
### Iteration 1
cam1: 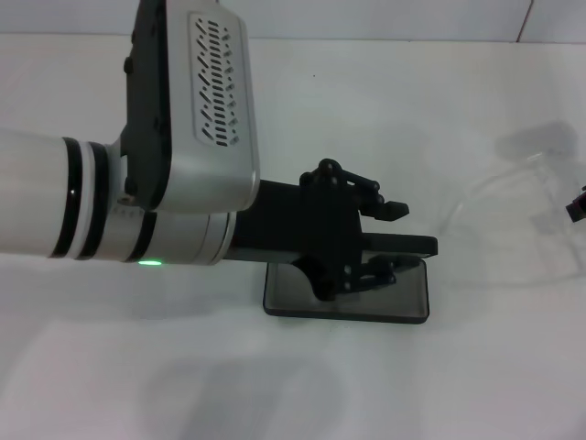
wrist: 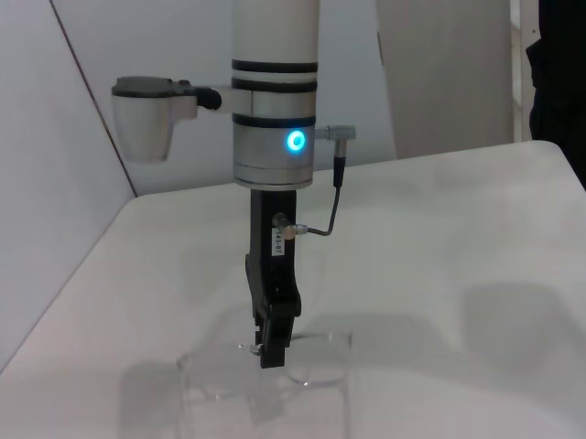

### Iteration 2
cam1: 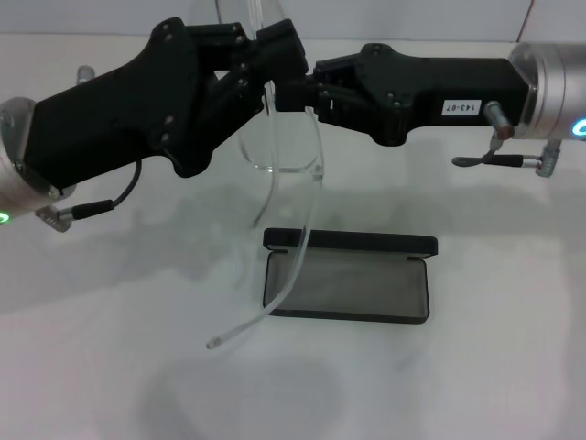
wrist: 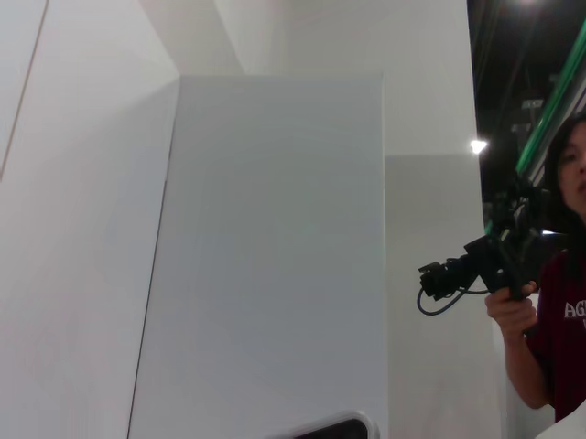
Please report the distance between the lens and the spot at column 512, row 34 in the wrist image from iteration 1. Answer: The depth at the spot at column 512, row 34 in the wrist image from iteration 1 is 1540 mm.
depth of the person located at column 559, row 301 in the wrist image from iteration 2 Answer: Looking through the camera, the person located at column 559, row 301 in the wrist image from iteration 2 is about 1141 mm away.
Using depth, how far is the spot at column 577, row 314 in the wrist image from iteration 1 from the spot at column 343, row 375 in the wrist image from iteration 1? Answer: The Euclidean distance from the spot at column 577, row 314 in the wrist image from iteration 1 to the spot at column 343, row 375 in the wrist image from iteration 1 measures 194 mm.
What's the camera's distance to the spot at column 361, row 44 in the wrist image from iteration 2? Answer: Seen from the camera, the spot at column 361, row 44 in the wrist image from iteration 2 lies at a depth of 2381 mm.
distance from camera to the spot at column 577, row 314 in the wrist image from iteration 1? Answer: In camera coordinates, the spot at column 577, row 314 in the wrist image from iteration 1 has a depth of 451 mm.
